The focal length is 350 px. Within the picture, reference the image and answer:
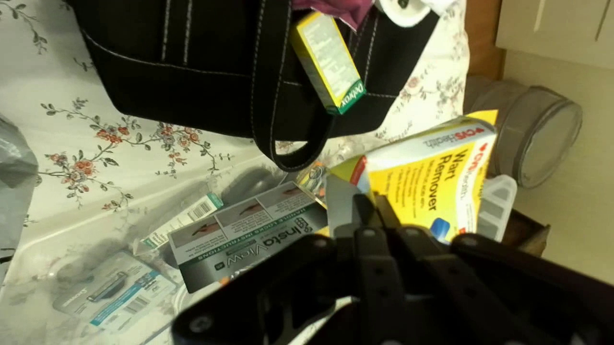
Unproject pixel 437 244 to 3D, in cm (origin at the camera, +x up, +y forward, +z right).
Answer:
(-2.4, 12.1, 4.4)

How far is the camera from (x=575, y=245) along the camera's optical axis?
2176 millimetres

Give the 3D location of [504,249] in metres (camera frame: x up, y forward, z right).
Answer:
(-0.025, 0.116, 0.064)

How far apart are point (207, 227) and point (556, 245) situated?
102.59 inches

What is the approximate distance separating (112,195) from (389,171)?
14.65 inches

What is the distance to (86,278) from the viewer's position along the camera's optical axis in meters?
0.420

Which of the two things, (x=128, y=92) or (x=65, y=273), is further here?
(x=65, y=273)

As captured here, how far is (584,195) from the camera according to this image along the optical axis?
6.605ft

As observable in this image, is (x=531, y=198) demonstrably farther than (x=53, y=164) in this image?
Yes

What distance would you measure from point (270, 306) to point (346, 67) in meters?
0.313

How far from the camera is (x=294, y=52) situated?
350 millimetres

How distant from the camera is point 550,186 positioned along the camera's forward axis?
7.096ft

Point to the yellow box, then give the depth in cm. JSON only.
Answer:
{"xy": [421, 178], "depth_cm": 18.3}

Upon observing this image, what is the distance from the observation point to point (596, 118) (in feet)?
5.947

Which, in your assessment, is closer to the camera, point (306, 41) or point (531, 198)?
point (306, 41)

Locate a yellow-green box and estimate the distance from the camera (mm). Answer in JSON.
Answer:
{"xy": [330, 62], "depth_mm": 354}

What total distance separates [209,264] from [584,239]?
2.516 metres

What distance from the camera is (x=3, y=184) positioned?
276mm

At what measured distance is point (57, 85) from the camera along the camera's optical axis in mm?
340
